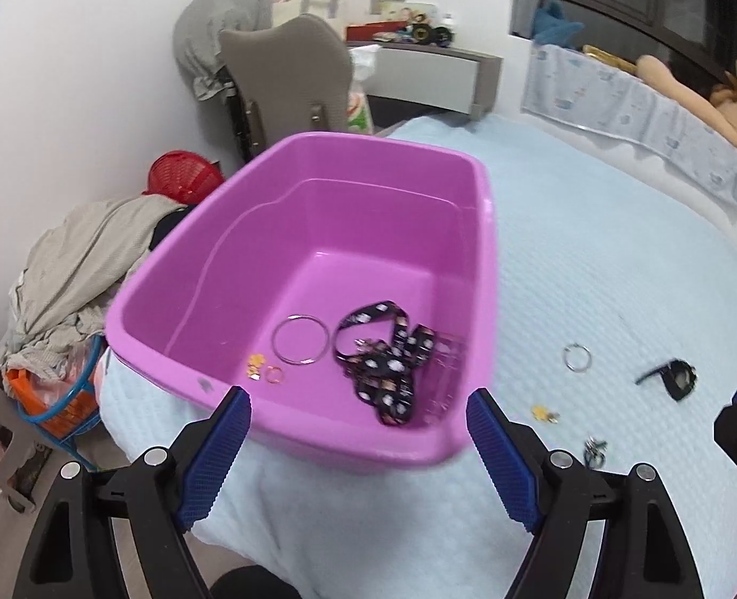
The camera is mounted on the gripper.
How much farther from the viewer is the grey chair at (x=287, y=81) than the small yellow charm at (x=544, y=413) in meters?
0.395

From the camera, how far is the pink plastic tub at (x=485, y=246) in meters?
0.235

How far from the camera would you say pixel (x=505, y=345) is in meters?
0.399

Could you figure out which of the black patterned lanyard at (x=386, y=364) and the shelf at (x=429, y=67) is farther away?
shelf

